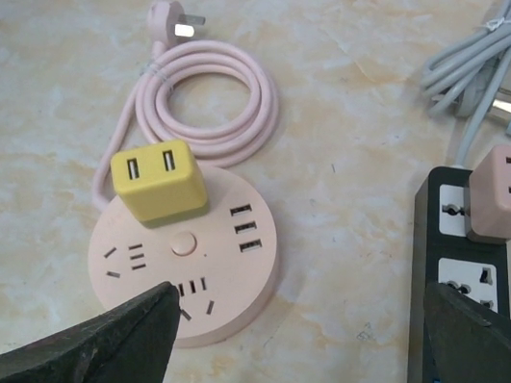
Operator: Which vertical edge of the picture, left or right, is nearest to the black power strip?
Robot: right
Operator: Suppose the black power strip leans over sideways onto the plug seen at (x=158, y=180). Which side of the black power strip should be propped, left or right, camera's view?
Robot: left
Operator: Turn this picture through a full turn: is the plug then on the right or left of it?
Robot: left
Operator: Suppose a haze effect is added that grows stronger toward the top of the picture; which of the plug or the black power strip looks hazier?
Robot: the plug
